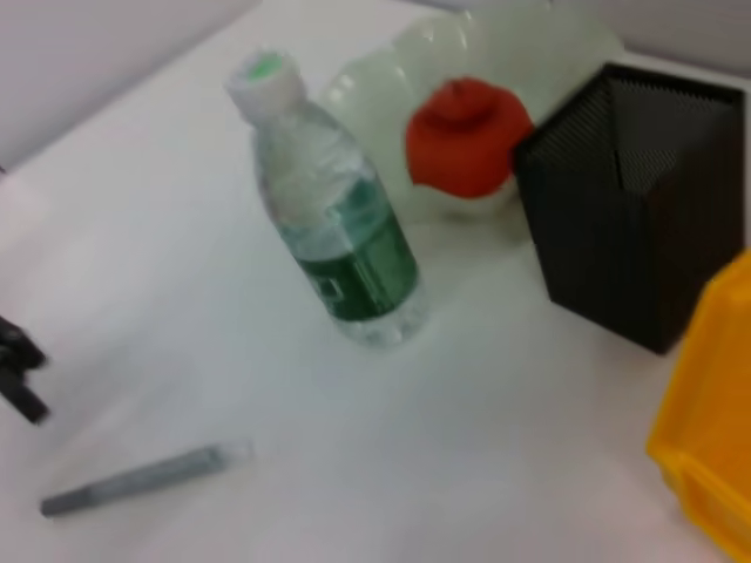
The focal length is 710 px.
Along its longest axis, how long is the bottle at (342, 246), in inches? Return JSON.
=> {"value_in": 6.8}
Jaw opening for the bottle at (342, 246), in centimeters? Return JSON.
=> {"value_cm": 5.8}
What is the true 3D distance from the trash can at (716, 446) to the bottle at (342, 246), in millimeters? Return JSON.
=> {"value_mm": 187}
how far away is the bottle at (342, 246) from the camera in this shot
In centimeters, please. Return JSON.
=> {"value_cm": 35.4}
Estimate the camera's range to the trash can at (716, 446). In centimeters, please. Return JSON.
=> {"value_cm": 25.1}
